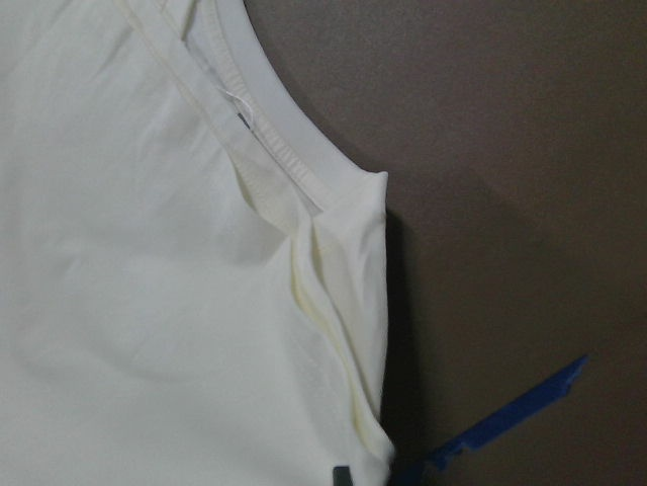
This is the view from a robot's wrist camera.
(1) How far back from the lens is the point at (259, 402)? Use centimetres. Leave out the unit.
Solution: 22.1
(2) How far back from the lens is the point at (278, 71)? Use centimetres. Leave out the unit.
Solution: 25.7
(3) How far back from the lens is the point at (99, 45)? Use centimetres. Leave out the unit.
Solution: 28.5
(4) How far back from the lens is the point at (543, 444)? Use centimetres. Leave out the unit.
Solution: 21.6
(5) How far back from the lens is the point at (24, 381)? Use centimetres. Leave out the unit.
Solution: 28.2
(6) How far back from the lens is the point at (202, 460)? Use centimetres. Leave out the unit.
Solution: 23.4
